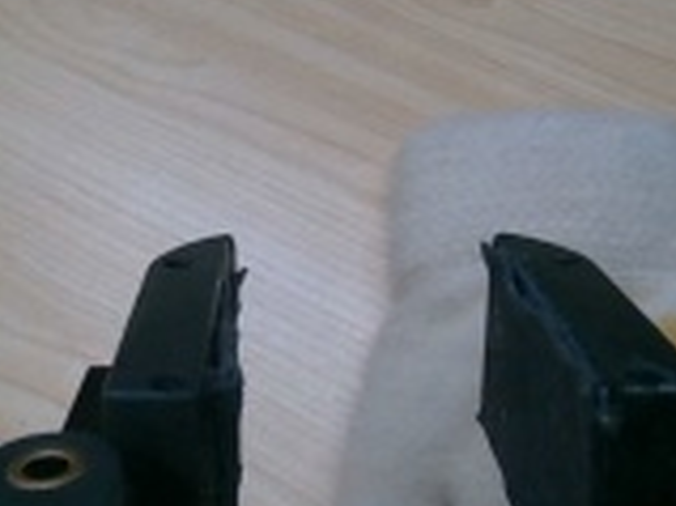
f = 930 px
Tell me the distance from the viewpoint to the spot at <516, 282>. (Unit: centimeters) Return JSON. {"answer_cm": 9.4}
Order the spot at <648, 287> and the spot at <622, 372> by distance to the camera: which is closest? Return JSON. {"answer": "spot at <622, 372>"}
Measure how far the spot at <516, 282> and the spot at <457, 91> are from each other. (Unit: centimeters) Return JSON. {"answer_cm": 17.4}
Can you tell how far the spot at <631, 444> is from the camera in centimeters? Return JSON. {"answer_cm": 7.2}
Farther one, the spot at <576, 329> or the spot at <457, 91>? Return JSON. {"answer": "spot at <457, 91>"}
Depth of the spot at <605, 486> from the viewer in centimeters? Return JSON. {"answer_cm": 7.3}
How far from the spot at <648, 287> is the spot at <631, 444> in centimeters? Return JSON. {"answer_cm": 15.3}
